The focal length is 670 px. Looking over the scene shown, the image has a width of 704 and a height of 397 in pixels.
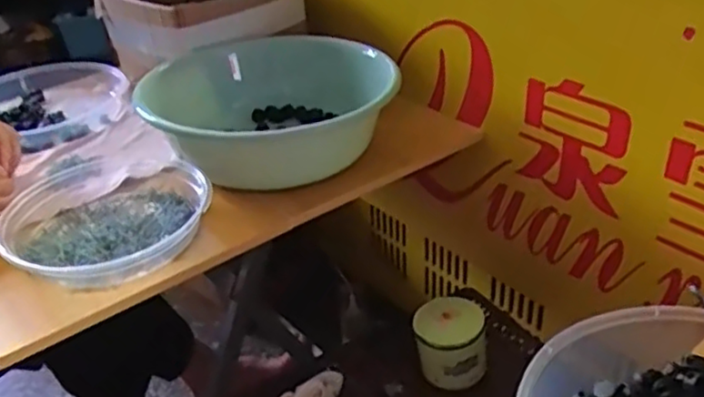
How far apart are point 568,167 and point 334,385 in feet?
1.337

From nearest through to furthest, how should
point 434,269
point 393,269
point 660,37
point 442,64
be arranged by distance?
point 660,37, point 442,64, point 434,269, point 393,269

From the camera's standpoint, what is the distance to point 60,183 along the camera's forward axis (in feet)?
3.402

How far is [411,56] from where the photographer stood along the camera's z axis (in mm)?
1065

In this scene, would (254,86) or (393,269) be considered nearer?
(254,86)

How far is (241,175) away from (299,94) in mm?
276

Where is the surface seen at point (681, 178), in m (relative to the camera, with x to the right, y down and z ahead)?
(0.352, -0.022, 0.717)

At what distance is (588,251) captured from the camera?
2.862 feet

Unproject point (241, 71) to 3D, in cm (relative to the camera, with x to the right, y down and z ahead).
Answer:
(-16.6, -19.1, 100.9)

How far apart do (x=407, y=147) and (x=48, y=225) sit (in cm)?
50.8

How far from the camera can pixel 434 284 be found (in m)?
1.415

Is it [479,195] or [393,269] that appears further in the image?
[393,269]

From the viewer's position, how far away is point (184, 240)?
0.756 m

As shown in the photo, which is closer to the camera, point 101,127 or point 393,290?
point 101,127

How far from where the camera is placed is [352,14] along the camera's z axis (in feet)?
4.048

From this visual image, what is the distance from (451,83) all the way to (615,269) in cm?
34.6

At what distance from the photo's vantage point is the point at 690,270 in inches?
29.78

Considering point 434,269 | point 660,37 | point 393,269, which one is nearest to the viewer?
point 660,37

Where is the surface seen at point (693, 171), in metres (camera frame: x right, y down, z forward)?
(0.358, -0.028, 0.703)

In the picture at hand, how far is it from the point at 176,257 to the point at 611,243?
528mm

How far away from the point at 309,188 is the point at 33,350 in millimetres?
386

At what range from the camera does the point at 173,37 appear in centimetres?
114.7

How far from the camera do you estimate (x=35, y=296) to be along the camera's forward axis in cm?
73.8
